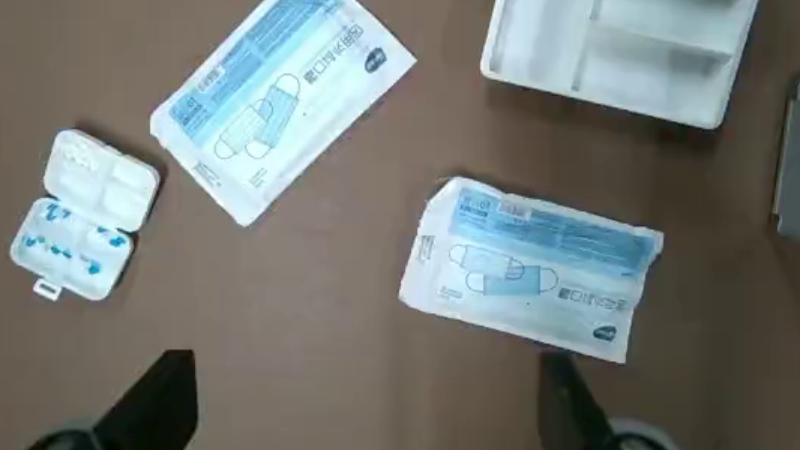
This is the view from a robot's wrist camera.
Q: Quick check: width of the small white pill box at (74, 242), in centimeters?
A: 11.0
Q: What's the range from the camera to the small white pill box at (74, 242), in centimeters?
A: 60.2
